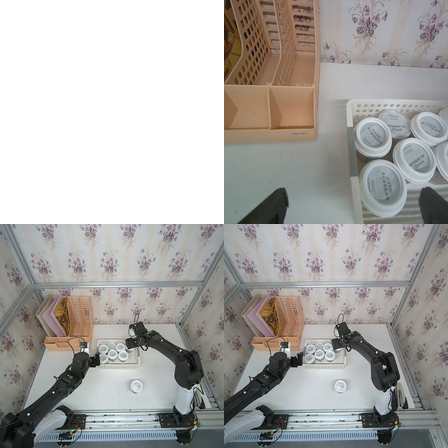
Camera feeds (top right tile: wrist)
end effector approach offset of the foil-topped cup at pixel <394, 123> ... 7.8 inches
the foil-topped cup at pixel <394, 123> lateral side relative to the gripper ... right
